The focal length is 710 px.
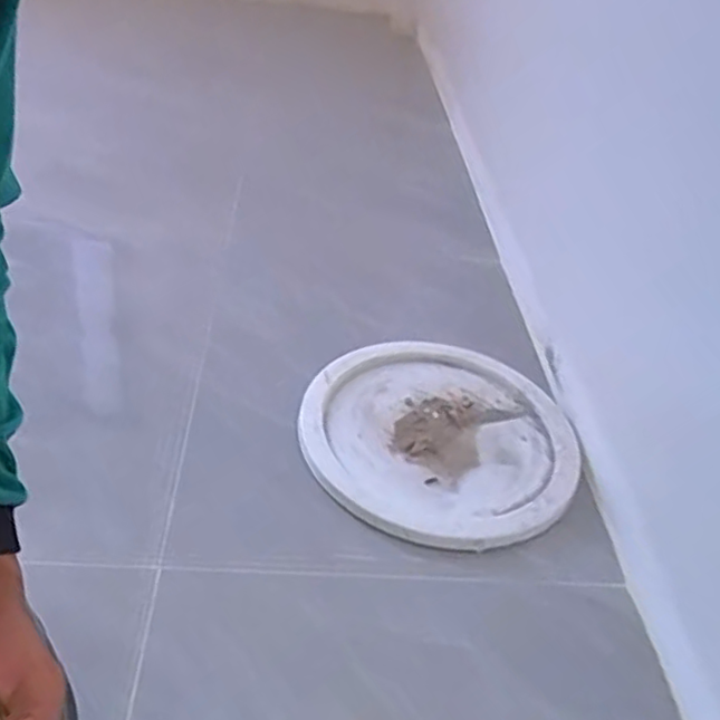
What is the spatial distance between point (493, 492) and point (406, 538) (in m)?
0.110

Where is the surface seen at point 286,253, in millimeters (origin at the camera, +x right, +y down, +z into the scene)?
(-114, -164, 1092)

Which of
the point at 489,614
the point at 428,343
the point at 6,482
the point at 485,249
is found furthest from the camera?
the point at 485,249

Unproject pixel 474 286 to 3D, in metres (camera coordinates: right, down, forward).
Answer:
(0.168, -0.108, 1.041)

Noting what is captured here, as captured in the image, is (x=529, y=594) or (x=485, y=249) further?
(x=485, y=249)

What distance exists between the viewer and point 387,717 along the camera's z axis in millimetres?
540

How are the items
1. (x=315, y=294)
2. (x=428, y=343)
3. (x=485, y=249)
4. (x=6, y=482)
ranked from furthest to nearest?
(x=485, y=249) > (x=315, y=294) > (x=428, y=343) > (x=6, y=482)

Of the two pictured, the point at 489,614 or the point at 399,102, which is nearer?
the point at 489,614

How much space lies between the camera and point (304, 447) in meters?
0.731

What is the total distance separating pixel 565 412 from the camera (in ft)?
2.670

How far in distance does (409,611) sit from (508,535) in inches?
4.76

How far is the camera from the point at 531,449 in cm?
76.9

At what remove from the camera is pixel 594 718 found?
54.6 centimetres

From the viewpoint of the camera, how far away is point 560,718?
54.8 centimetres

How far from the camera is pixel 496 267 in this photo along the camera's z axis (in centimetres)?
108.1

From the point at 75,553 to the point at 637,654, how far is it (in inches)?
18.61

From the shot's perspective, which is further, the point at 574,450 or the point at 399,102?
the point at 399,102

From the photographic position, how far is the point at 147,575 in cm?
60.2

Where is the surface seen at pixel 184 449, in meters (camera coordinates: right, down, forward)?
(-0.177, 0.090, 0.719)

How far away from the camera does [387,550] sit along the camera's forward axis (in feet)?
2.132

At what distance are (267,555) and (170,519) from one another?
96 mm

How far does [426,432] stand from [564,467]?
14.5 centimetres

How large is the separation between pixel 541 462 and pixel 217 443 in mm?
337
